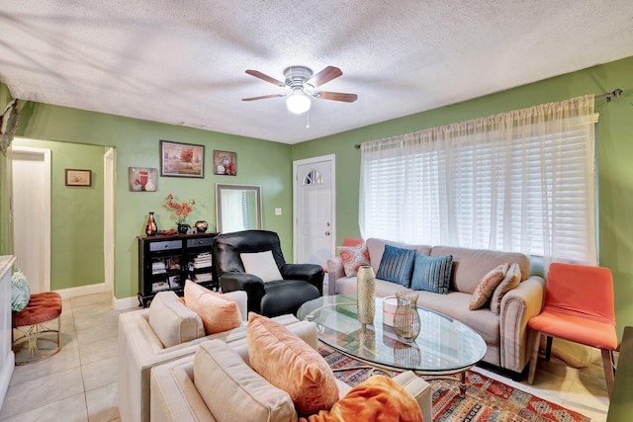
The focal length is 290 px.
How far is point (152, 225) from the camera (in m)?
3.879
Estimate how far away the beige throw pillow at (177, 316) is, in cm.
141.9
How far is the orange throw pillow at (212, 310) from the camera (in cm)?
148.9
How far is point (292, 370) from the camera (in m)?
0.943
